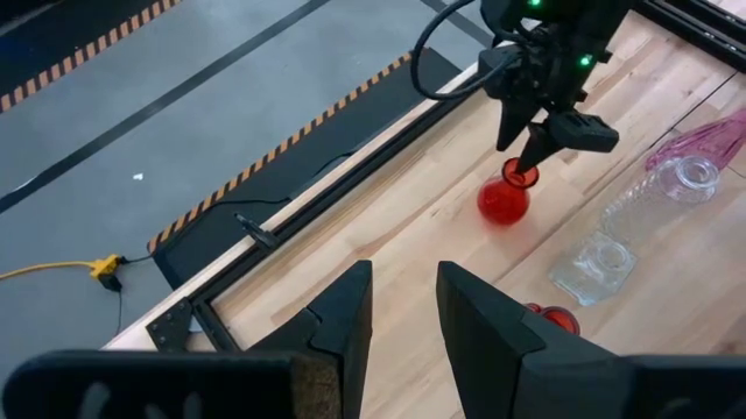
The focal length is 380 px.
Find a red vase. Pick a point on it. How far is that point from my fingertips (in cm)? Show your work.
Where the fingertips would meet: at (410, 278), depth ≈ 11.0 cm
Red vase: at (504, 199), depth ≈ 48.2 cm
Forward = object depth - fingertip depth = 48.2 - 11.0 = 37.2 cm
Right of the fingertips ≈ 15.4 cm
Down from the fingertips ≈ -3.6 cm
Total distance = √(forward² + right² + down²) = √(37.2² + 15.4² + (-3.6)²) = 40.4 cm
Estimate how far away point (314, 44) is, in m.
1.852
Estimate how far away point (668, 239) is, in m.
0.459
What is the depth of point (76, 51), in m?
1.925
